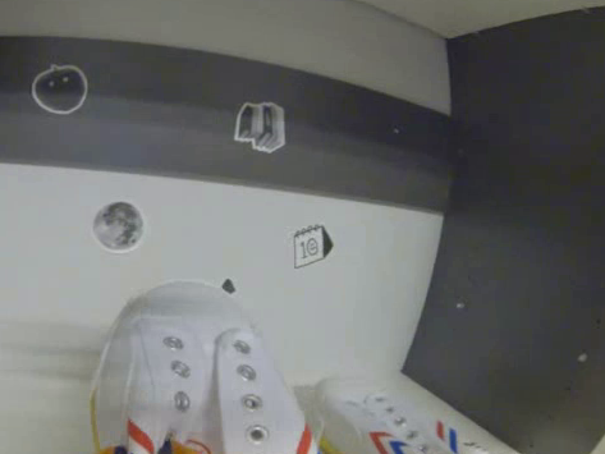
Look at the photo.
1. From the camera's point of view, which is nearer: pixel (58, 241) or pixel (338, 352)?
Pixel (58, 241)
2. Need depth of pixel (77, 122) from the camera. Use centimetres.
Approx. 24.7 cm
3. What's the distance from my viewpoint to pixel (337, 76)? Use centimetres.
Approx. 35.8 cm
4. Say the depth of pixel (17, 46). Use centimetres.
Approx. 21.2 cm
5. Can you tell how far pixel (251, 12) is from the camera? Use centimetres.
Approx. 31.0 cm
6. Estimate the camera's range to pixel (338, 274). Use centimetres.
Approx. 38.5 cm
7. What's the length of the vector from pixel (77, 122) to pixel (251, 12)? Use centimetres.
Approx. 18.6 cm
